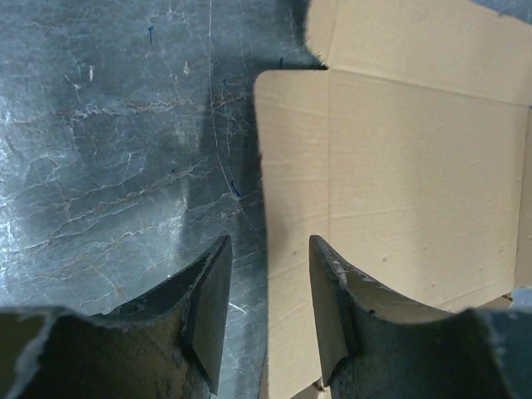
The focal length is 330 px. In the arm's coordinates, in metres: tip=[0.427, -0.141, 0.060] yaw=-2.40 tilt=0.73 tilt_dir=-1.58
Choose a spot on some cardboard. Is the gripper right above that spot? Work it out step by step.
Cardboard: pixel (394, 158)
Where the gripper would land: (225, 208)
Gap right in the image ≈ 0.122 m
Gap up in the image ≈ 0.016 m
Image right, in the arm's axes = (cos(yaw), sin(yaw)) = (cos(-2.40), sin(-2.40)) = (-0.737, -0.675)
Image up, in the arm's axes = (-sin(yaw), cos(yaw)) = (0.675, -0.737)
Move = gap right × image right + gap up × image up = 0.122 × (-0.737, -0.675) + 0.016 × (0.675, -0.737) = (-0.079, -0.094) m
Target = tip + move = (0.427, -0.141) + (-0.079, -0.094) = (0.348, -0.235) m
Distance to move = √((-0.079)² + (-0.094)²) = 0.123 m
Lined up (within 0.02 m)? 0.123 ≥ 0.02, so no
